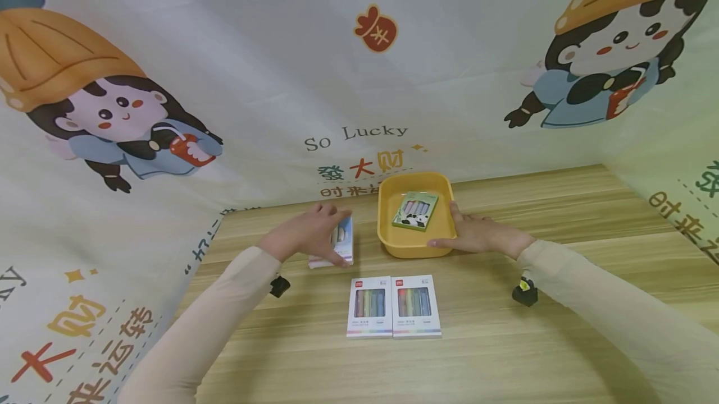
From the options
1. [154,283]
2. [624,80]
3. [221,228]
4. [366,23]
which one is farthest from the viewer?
[221,228]

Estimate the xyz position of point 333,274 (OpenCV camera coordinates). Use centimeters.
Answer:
(-7.3, 17.3, 61.3)

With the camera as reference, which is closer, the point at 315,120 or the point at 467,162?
the point at 315,120

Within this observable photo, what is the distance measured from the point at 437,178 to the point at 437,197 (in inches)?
2.14

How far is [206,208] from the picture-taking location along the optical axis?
75.7 cm

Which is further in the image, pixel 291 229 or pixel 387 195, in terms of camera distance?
pixel 387 195

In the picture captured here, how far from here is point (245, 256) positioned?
15.45 inches

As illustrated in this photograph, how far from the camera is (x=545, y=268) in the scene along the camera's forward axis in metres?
0.385

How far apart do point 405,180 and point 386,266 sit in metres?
0.231

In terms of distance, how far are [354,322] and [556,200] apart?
518mm

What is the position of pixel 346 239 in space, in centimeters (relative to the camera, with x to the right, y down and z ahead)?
(-4.1, 7.9, 54.0)

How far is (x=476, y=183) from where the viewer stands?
0.751m

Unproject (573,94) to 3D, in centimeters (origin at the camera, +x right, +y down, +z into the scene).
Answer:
(35.4, -20.4, 50.0)

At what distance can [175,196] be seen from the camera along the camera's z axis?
669mm

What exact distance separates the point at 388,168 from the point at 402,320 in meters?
0.370

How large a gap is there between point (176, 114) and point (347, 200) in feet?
1.389

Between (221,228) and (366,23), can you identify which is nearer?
(366,23)

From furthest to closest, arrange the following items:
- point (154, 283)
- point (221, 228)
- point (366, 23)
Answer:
1. point (221, 228)
2. point (154, 283)
3. point (366, 23)

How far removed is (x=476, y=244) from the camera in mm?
479

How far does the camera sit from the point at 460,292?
1.700 ft

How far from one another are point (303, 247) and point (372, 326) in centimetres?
19.9

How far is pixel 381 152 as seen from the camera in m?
0.651

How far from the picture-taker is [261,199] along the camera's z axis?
0.781 meters
